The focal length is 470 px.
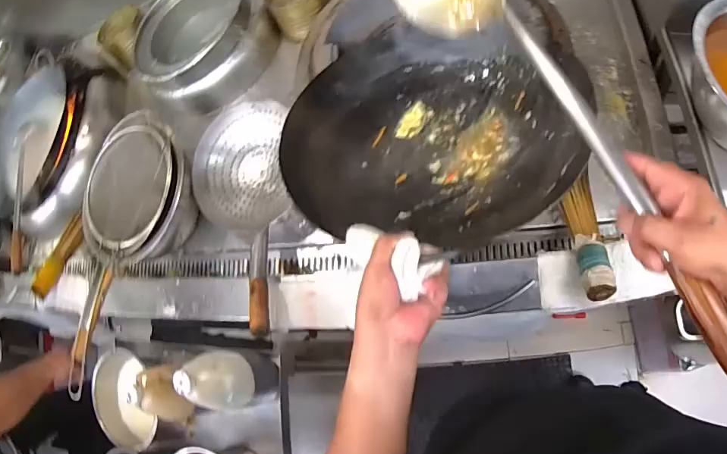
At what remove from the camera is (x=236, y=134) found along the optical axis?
926 mm

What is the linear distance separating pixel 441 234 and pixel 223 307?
458 mm

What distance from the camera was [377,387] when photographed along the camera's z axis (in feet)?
1.389

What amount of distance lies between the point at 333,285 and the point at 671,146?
638mm

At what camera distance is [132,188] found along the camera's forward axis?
896 mm

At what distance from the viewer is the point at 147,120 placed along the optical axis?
0.875 m

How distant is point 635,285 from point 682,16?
0.494 m

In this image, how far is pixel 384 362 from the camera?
42.5 centimetres

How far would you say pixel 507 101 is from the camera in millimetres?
689

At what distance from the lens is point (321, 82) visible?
717 mm

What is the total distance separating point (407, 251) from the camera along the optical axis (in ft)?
1.469

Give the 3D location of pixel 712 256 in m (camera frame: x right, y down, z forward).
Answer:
(0.242, 0.026, 0.263)

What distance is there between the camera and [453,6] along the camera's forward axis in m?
0.461

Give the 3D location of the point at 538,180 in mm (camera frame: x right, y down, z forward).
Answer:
(235, -62, 600)

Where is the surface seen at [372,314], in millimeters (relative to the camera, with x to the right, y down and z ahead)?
(6, 81, 435)
